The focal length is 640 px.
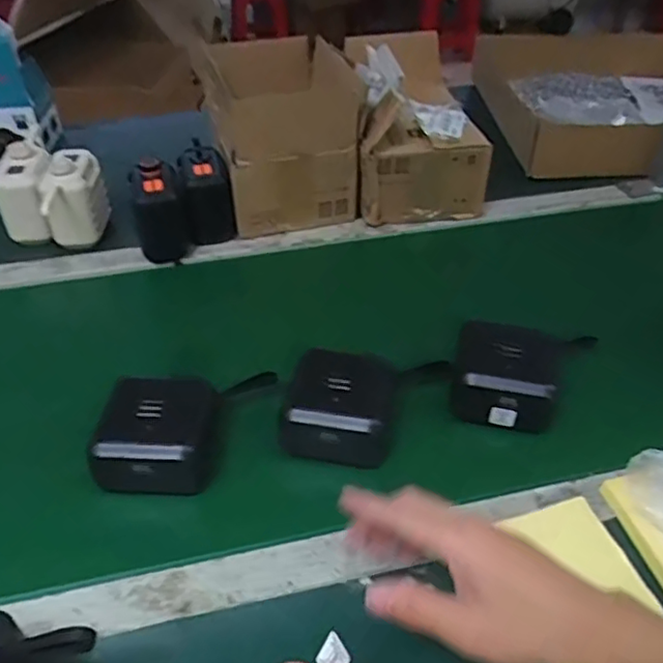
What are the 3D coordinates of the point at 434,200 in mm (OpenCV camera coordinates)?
(128, -163, 800)

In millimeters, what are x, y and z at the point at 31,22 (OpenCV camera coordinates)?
(-936, -965, 2007)

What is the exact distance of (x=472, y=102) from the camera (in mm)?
1095

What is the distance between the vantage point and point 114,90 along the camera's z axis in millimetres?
1692

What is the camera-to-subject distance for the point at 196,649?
0.415 meters

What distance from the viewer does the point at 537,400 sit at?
0.533m

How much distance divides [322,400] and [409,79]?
0.544 meters

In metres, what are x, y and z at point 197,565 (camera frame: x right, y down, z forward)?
(-0.097, 0.169, 0.464)

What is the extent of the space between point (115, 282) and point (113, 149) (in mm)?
198

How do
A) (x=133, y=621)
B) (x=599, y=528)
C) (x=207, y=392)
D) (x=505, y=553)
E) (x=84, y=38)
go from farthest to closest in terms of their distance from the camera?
(x=84, y=38) → (x=207, y=392) → (x=599, y=528) → (x=133, y=621) → (x=505, y=553)

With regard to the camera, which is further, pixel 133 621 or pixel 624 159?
pixel 624 159

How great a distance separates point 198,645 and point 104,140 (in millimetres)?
744

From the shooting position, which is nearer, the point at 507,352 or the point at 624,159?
the point at 507,352

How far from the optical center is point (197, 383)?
0.546 m

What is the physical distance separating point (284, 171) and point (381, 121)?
126 mm

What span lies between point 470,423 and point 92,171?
1.727ft

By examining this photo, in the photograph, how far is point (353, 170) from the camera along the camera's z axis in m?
0.774

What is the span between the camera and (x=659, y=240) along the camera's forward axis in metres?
0.956

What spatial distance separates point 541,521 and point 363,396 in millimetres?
167

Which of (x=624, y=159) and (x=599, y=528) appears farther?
(x=624, y=159)

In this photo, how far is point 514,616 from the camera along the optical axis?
319 mm

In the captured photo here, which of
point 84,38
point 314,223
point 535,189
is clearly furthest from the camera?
point 84,38

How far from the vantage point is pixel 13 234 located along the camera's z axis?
77.2 cm
